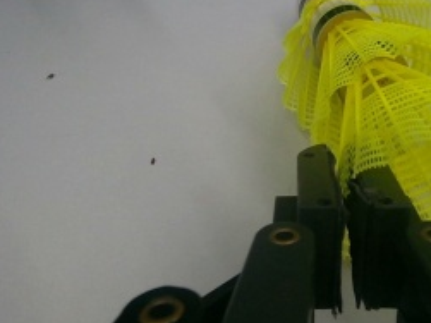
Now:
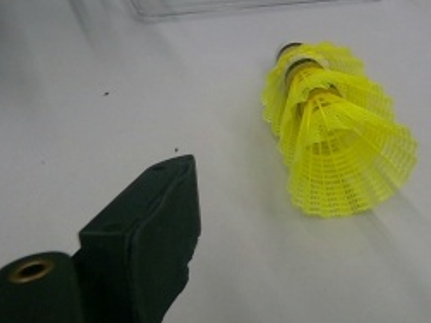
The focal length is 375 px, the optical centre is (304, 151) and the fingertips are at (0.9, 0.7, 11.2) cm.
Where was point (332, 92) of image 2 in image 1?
[394, 59]
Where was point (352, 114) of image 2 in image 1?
out of view
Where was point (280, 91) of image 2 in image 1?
[307, 60]
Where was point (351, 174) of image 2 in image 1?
[424, 188]
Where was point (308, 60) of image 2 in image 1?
[348, 8]
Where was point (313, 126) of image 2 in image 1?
[367, 118]
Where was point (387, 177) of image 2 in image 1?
out of view
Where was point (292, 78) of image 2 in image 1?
[325, 37]
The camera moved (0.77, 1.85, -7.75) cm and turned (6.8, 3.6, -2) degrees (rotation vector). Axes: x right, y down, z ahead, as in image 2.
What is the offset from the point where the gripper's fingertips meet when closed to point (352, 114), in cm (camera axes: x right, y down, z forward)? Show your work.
In image 1: out of view, so can't triangulate
Estimated depth ≈ 18.3 cm
Right of the camera = (x − centre x) × depth ÷ focal length = (352 − 304) × 18.3 ÷ 375 = 2.3 cm
Down from the camera = (y − centre y) × depth ÷ focal length = (114 − 151) × 18.3 ÷ 375 = -1.8 cm
From the fingertips = (right, down, depth) − fingertips = (2.3, -1.8, 18.3) − (0.9, 0.7, 11.2) = (1.4, -2.5, 7.1) cm
Between the fingers? no
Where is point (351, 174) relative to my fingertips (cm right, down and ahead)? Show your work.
In image 1: (424, 188)
Lens distortion: small
Without the rotation = (424, 188) rotated by (-6.8, -3.6, 2) degrees = (398, 236)
Shift in y = 236 − 174 = 62 px
Pixels from centre = 236 − 151 = 85 px
Depth = (focal length × move down − pixels from centre × move ahead) ÷ shift = (375 × 1.85 − 85 × (-7.75)) ÷ 62 = (693.75 − (-658.75)) ÷ 62 = 1352.5 ÷ 62 = 21.8 cm
Right of the camera = (x − centre x) × depth ÷ focal length = (351 − 304) × 21.8 ÷ 375 = 2.7 cm
Down from the camera = (y − centre y) × depth ÷ focal length = (174 − 151) × 21.8 ÷ 375 = 1.3 cm
From the fingertips = (right, down, depth) − fingertips = (2.7, 1.3, 21.8) − (0.9, 0.7, 11.2) = (1.8, 0.6, 10.6) cm
Between the fingers? no
